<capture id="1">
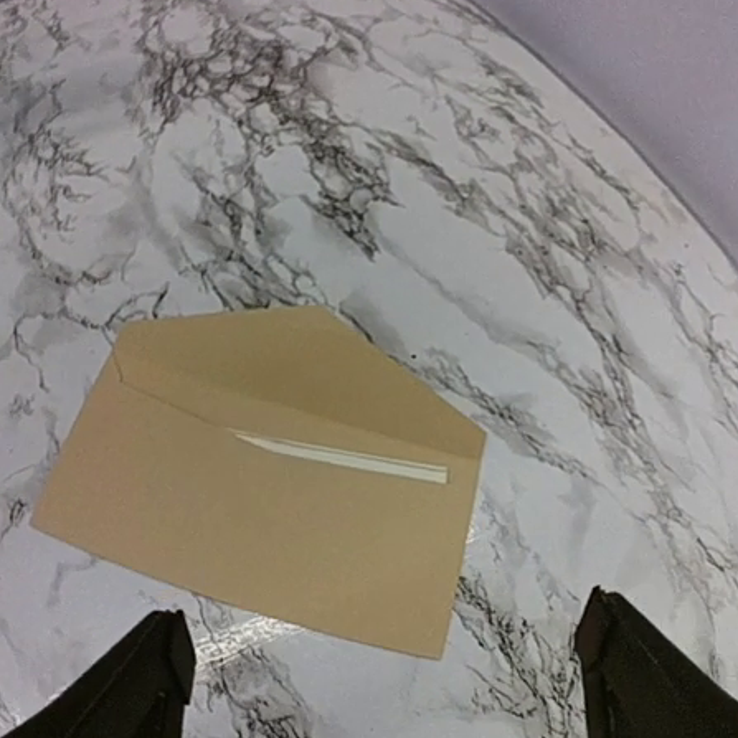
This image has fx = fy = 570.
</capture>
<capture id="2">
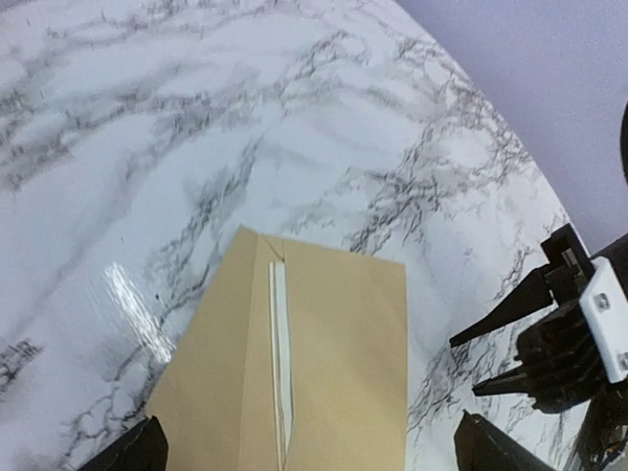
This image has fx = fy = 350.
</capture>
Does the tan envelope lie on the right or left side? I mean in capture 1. Left.
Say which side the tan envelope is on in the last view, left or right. Left.
